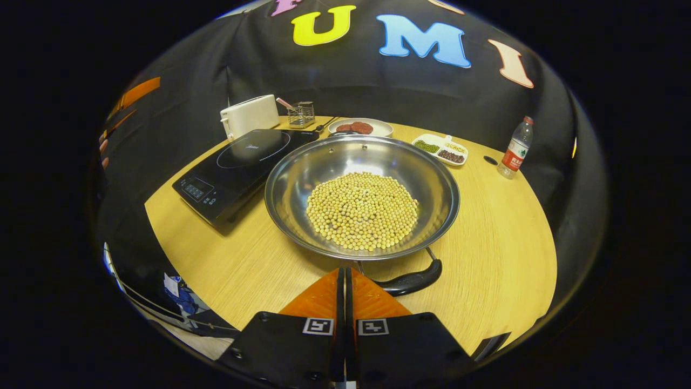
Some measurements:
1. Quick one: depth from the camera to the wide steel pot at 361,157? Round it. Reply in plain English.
The wide steel pot at 361,157 sits about 33 cm away.
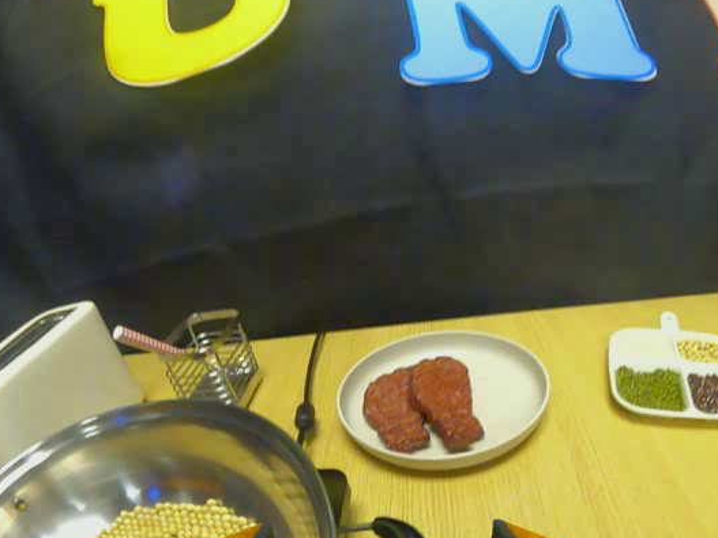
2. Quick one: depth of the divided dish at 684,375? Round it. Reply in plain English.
The divided dish at 684,375 sits about 35 cm away.
